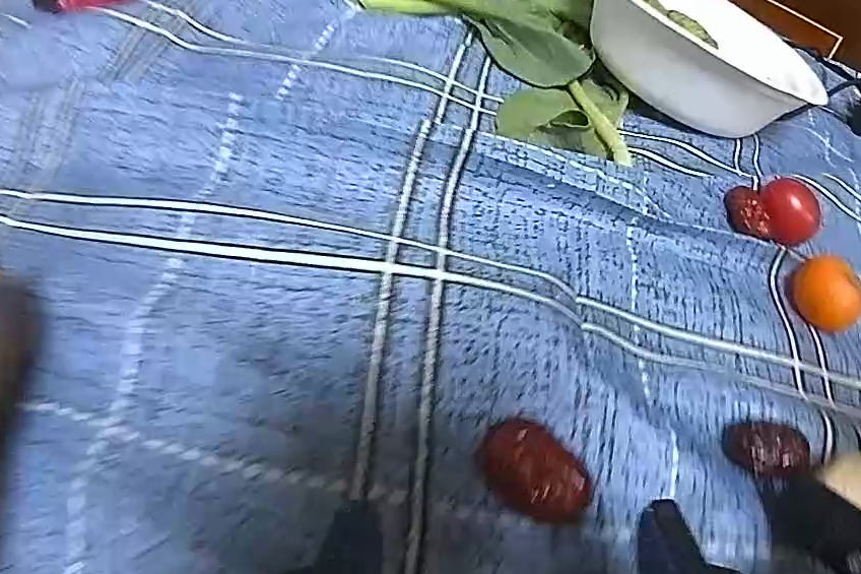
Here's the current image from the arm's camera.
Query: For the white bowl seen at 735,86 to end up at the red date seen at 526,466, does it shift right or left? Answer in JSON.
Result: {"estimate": "left"}
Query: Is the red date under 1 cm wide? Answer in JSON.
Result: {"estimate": false}
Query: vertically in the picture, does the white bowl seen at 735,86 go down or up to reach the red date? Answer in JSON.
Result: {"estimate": "down"}
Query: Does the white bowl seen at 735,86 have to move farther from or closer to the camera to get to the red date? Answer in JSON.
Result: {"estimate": "closer"}
